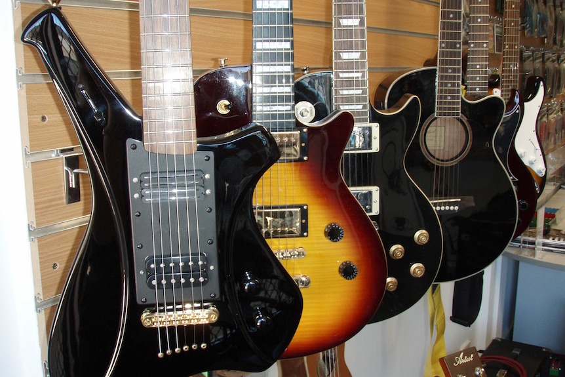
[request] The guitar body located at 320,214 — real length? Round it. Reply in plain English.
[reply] Around 41 centimetres, longest side.
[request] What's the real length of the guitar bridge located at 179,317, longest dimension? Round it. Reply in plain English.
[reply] Best guess, 10 centimetres.
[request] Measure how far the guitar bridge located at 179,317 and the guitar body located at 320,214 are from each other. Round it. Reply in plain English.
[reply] Estimated: 26 centimetres.
